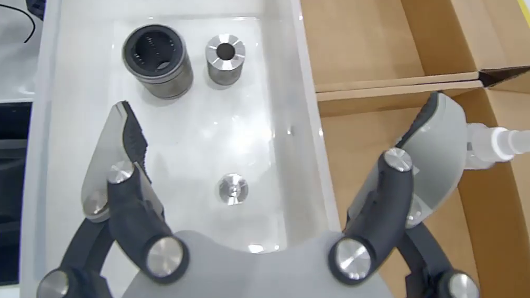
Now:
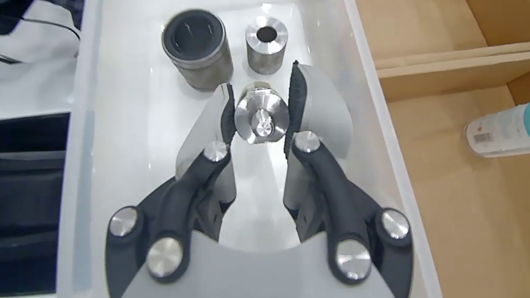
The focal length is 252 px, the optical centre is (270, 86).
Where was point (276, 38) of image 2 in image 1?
[233, 56]
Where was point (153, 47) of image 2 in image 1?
[113, 52]
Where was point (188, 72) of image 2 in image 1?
[149, 84]
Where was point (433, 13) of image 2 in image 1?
[381, 35]
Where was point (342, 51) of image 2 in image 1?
[291, 73]
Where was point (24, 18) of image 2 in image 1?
out of view
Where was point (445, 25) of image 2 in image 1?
[390, 47]
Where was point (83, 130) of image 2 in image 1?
[42, 143]
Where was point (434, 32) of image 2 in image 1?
[379, 53]
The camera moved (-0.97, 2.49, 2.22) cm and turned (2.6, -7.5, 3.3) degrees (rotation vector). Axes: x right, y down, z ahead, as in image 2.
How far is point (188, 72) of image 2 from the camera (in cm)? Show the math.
In image 1: (149, 84)
Lens distortion: small
Corrected for the turn = (149, 84) rotated by (-2.6, 7.5, -3.3) degrees = (188, 101)
Disparity in y = 101 − 72 = 29 px
Pixels from centre = 101 − 86 = 15 px
Depth = (focal length × move down − pixels from centre × move ahead) / disparity = (252 × 2.49 − 15 × 2.22) / 29 = (627.48 − 33.3) / 29 = 594.18 / 29 = 20.5 cm
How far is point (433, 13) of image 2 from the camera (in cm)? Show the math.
In image 1: (381, 35)
Lens distortion: too large to triangulate
Depth by eye ≈ 29.7 cm
